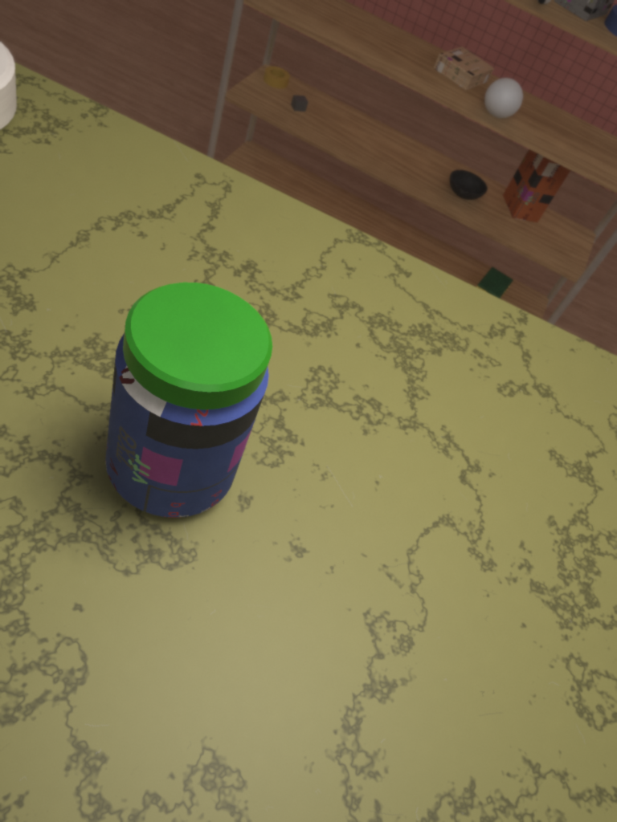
Operator: Tell me how far it is between the jar at column 185, row 396 and point column 404, row 142.
a) 2183 millimeters
b) 1444 millimeters
Robot: b) 1444 millimeters
Operator: Answer this for the image: point column 154, row 28 closer to the camera than the jar at column 185, row 396?
a) No
b) Yes
Robot: a) No
Operator: Can you measure point column 184, row 343 to point column 614, row 805?
a) 137 millimeters
b) 271 millimeters
c) 538 millimeters
Robot: b) 271 millimeters
Operator: Between point column 184, row 343 and point column 267, row 400, what's closest to the camera?
a) point column 267, row 400
b) point column 184, row 343
Robot: b) point column 184, row 343
Operator: Checking: how far is point column 614, row 805 from my camera right now?
a) 768 millimeters
b) 315 millimeters
c) 1199 millimeters
d) 492 millimeters
Robot: b) 315 millimeters
Operator: Estimate how far point column 116, row 474 lies from point column 267, row 400 in the physical scene.
a) 203 millimeters
b) 785 millimeters
c) 104 millimeters
d) 400 millimeters
Robot: c) 104 millimeters
Operator: Range to point column 116, row 474?
a) 655 millimeters
b) 1313 millimeters
c) 2634 millimeters
d) 326 millimeters
Robot: d) 326 millimeters
Operator: the depth at point column 404, row 142?
a) 958 millimeters
b) 358 millimeters
c) 1568 millimeters
d) 585 millimeters
Robot: c) 1568 millimeters
